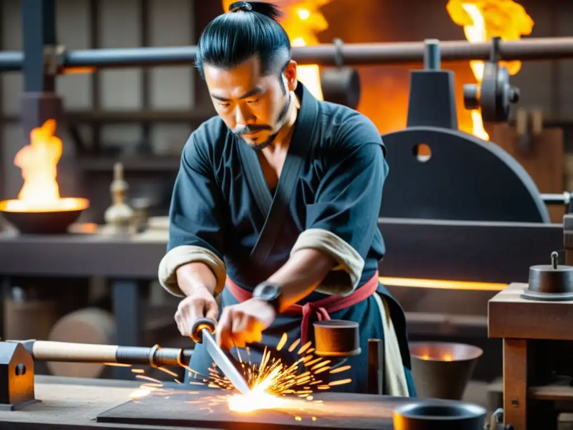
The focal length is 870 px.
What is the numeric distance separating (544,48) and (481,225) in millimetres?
1014

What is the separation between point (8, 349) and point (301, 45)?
113 inches

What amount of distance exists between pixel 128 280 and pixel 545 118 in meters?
3.44

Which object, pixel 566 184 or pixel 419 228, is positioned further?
pixel 566 184

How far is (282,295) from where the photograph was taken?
211 centimetres

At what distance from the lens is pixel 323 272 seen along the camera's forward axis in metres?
2.22

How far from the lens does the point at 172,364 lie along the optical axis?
222 centimetres

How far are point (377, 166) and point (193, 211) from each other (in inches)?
20.4

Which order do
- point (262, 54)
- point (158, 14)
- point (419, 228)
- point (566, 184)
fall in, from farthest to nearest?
point (158, 14)
point (566, 184)
point (419, 228)
point (262, 54)

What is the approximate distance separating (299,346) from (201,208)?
47 cm

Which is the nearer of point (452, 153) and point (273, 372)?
point (273, 372)

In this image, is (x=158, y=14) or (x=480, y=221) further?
(x=158, y=14)

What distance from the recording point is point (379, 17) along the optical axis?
6934 mm

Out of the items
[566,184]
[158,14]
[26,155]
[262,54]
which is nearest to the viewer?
[262,54]

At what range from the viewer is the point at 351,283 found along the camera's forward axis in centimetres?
228

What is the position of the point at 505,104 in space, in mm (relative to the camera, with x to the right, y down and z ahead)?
(905, -455, 3605)

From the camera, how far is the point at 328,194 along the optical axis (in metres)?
2.31

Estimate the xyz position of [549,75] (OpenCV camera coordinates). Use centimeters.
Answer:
(197, -105, 652)

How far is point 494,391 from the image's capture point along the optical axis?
10.6 feet

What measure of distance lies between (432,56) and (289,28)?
1.68m

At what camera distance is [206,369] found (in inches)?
97.0

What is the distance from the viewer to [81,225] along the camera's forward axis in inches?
229

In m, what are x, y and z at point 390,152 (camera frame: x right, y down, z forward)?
(0.44, -0.27, 3.67)
